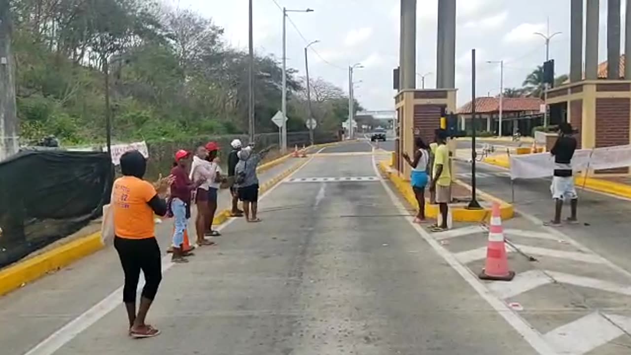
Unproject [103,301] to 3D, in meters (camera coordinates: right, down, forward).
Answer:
(-2.38, 1.39, 8.56)

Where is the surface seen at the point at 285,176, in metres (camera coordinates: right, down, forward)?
(-1.27, -0.03, 31.88)

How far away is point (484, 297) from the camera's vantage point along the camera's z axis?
8.34 m

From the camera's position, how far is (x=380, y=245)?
12344mm

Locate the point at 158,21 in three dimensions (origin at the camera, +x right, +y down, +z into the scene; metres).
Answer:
(-9.56, -9.53, 46.62)

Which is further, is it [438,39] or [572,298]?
[438,39]

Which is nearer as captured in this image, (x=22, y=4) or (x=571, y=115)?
(x=571, y=115)

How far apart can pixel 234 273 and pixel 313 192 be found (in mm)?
13896

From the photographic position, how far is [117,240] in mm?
6906

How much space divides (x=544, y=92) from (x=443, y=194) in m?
20.1

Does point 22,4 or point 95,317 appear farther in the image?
point 22,4

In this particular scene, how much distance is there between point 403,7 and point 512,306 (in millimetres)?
19763

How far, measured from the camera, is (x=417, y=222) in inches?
600

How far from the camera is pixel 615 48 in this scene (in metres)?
28.1

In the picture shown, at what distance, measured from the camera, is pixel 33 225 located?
11.6 meters

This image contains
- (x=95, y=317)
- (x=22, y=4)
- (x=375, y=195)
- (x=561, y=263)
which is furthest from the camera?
(x=22, y=4)

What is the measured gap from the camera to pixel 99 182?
15453mm

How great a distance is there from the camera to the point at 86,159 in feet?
48.3

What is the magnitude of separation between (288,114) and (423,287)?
68.8 metres

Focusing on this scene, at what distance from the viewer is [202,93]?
49.5m

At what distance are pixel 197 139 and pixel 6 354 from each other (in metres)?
26.4

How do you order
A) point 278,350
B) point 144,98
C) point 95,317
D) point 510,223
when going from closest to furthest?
point 278,350 < point 95,317 < point 510,223 < point 144,98

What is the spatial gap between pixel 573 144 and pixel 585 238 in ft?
7.25
